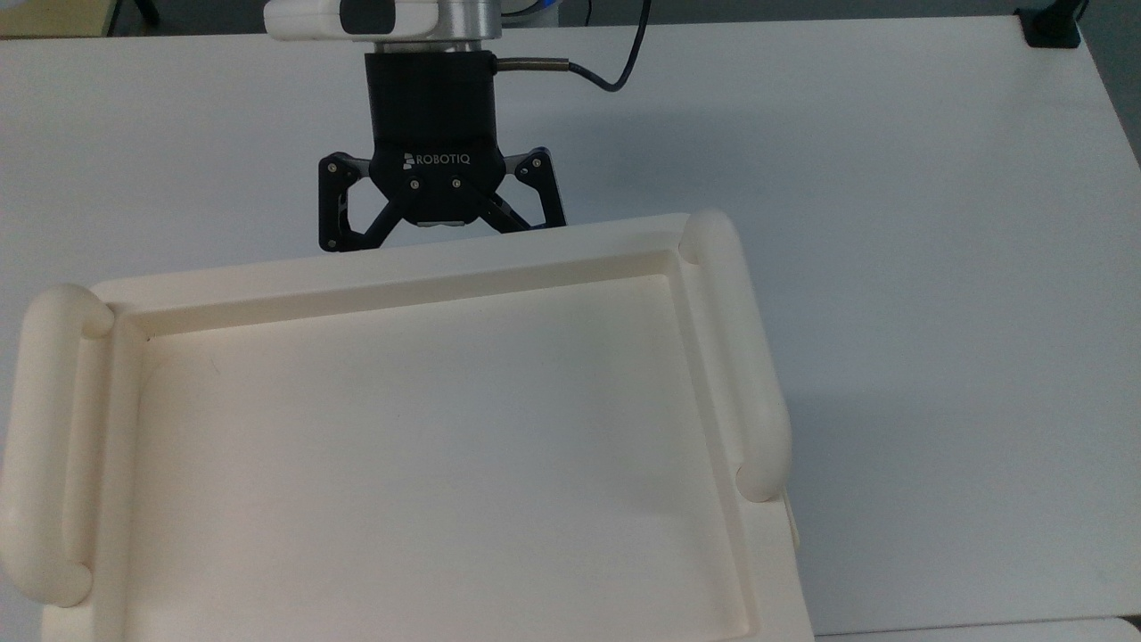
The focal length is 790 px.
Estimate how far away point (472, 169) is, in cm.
48.4
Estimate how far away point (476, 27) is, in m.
0.438
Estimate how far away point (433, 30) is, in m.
0.436
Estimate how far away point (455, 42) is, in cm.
44.7
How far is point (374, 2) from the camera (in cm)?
40.3
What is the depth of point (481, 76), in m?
0.456
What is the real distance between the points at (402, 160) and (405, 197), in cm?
2.3
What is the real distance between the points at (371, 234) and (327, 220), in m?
0.028
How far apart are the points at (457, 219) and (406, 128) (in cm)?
7.1
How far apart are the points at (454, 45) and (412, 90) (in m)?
0.036
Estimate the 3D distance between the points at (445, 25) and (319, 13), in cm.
6.9
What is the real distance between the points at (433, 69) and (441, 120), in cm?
2.8
